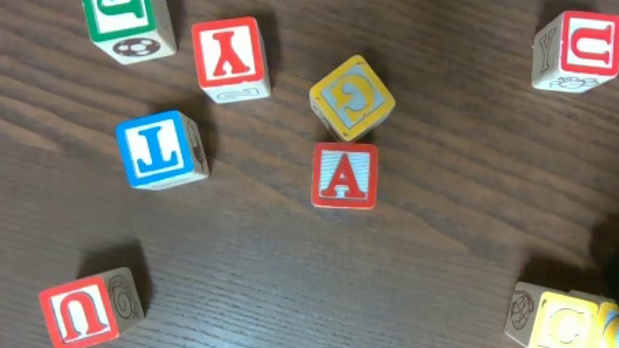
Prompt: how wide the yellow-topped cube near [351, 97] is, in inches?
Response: About 1.3 in.

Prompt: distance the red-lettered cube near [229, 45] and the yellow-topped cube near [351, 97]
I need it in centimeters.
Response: About 6.0 cm.

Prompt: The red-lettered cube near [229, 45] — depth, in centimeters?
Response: About 20.3 cm.

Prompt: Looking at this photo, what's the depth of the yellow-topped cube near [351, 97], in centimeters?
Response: About 20.7 cm.

